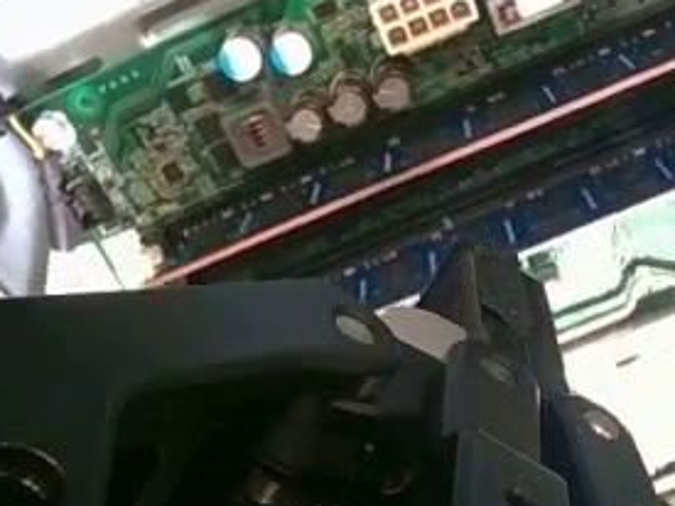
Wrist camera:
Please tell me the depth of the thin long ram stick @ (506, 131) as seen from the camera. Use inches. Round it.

Roughly 7 inches.

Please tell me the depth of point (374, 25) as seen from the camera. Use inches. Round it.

Roughly 8 inches.

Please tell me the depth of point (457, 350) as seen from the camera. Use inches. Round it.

Roughly 5 inches.

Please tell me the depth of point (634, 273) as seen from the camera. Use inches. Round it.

Roughly 8 inches.

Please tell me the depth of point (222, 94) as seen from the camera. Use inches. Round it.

Roughly 8 inches.

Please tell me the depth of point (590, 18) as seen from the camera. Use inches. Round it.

Roughly 8 inches.

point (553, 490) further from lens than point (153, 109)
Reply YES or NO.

NO

